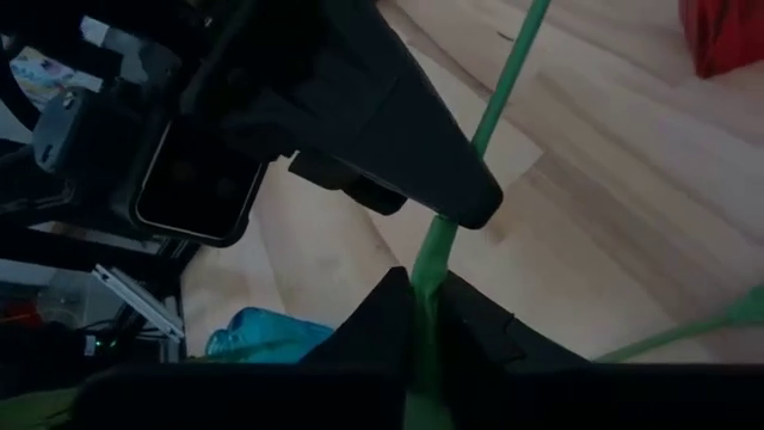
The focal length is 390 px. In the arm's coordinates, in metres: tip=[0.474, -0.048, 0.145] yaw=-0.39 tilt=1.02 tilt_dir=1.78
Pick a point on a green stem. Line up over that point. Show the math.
Green stem: at (438, 249)
Spot straight below the gripper: (592, 334)
Gap right in the image ≈ 0.015 m, ignoring height (the point only appears left of the landing spot because of the viewpoint)
Gap up in the image ≈ 0.003 m
Image right, in the arm's axes = (cos(yaw), sin(yaw)) = (cos(-0.39), sin(-0.39)) = (0.925, -0.380)
Image up, in the arm's axes = (-sin(yaw), cos(yaw)) = (0.380, 0.925)
Move = gap right * image right + gap up * image up = 0.015 * (0.925, -0.380) + 0.003 * (0.380, 0.925) = (0.015, -0.003) m
Target = tip + move = (0.474, -0.048) + (0.015, -0.003) = (0.489, -0.051) m
Distance to move = sqrt(0.015^2 + (-0.003)^2) = 0.015 m
Lined up before moving (within 0.02 m)? 0.015 < 0.02, so yes
